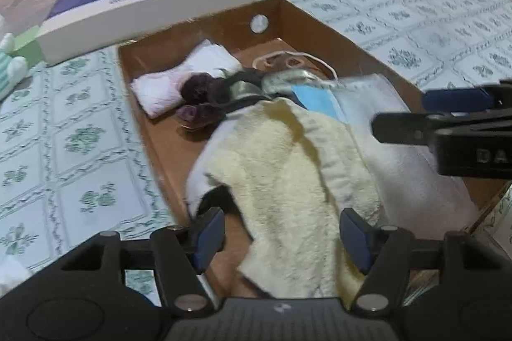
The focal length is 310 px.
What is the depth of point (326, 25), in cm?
31.8
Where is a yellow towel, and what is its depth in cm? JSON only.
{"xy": [291, 166], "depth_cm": 20.5}
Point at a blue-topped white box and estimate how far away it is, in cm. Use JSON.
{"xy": [102, 9], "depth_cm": 37.7}
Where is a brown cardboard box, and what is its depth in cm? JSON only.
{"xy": [174, 149], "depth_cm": 27.8}
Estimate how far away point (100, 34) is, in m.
0.391
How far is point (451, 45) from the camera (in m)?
0.425
